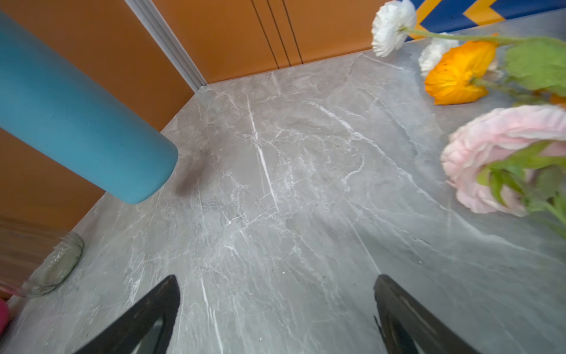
If the stem @ <504, 41> tows the white rosebud @ <396, 15> behind it, which way is the pair heading in the image, right or left?
right
When laying out callouts, which side of the white rosebud @ <396, 15>, right or left, is nearer the gripper?
left
